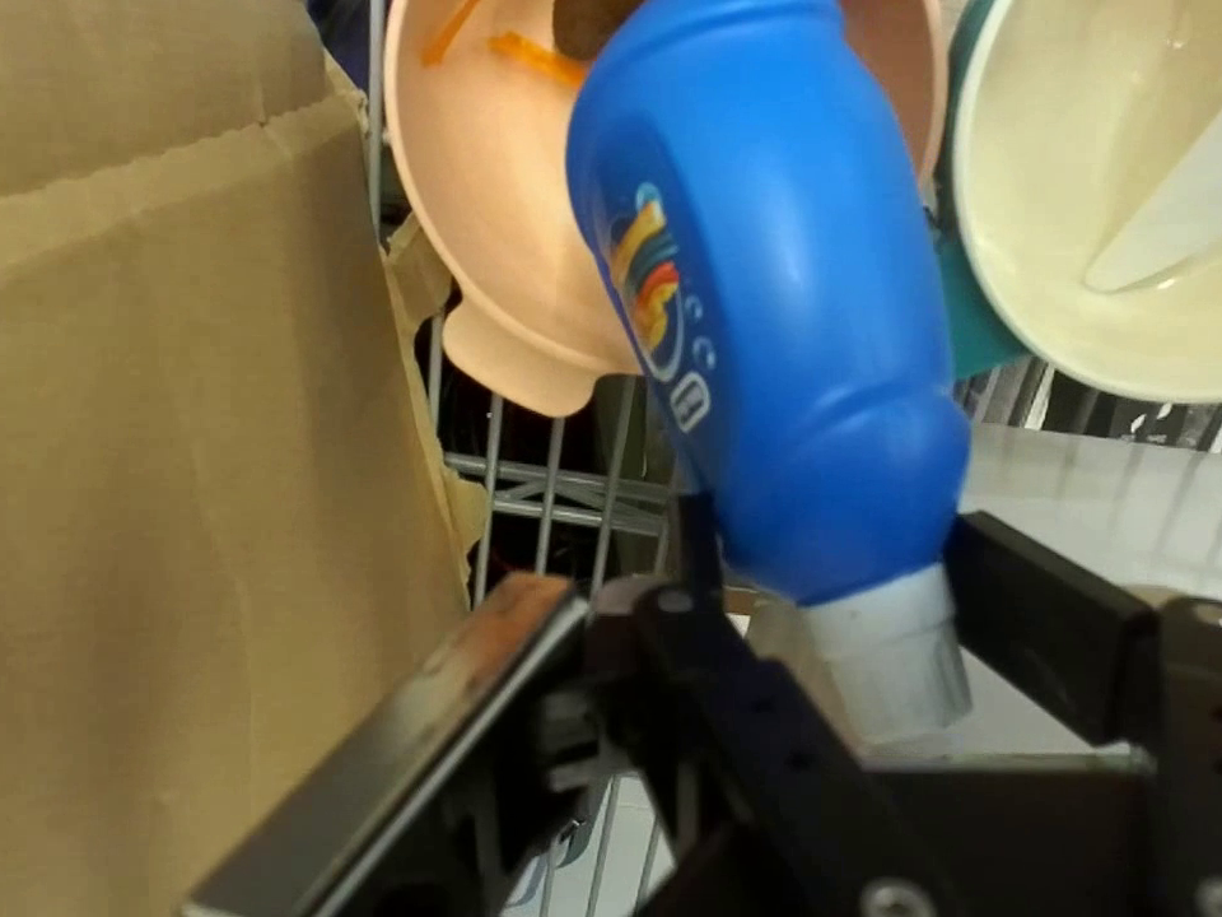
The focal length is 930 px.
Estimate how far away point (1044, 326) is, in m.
0.220
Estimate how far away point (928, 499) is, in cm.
15.0
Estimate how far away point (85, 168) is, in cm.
15.2
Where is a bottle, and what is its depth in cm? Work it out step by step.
Location: (780, 280)
Edge pixels: (664, 423), (943, 305)
Apparent span = sqrt((943 - 664)^2 + (423 - 305)^2) = 303 px
True span: about 5.1 cm
Distance from the camera = focal length * true span / apparent span = 930 * 5.1 / 303 = 15.7 cm
